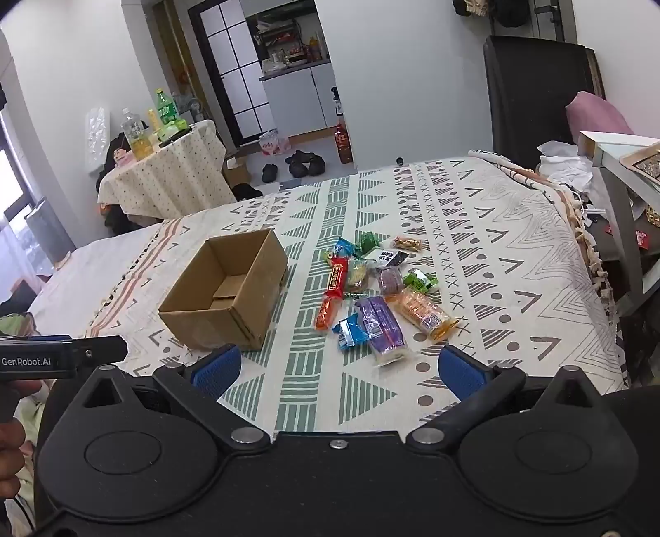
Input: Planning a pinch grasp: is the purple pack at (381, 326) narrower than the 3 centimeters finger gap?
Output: No.
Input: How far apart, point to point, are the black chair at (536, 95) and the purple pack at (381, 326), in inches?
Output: They're about 29.8 inches apart.
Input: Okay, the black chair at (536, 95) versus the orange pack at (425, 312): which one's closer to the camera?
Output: It looks like the orange pack is nearer.
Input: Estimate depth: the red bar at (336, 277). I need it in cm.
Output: Roughly 47.9 centimeters from the viewpoint.
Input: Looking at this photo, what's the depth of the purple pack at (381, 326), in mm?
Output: Roughly 400 millimeters from the viewpoint.
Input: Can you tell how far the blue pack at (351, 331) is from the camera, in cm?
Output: Maybe 40.6 centimeters.
